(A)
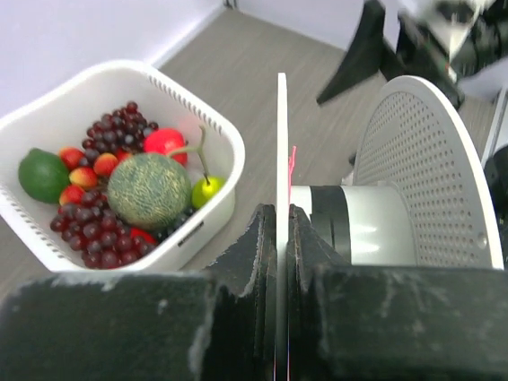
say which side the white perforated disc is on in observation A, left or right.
Right.
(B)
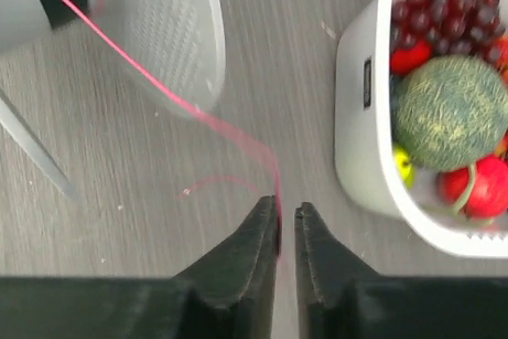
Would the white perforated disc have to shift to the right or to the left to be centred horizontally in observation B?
Right.
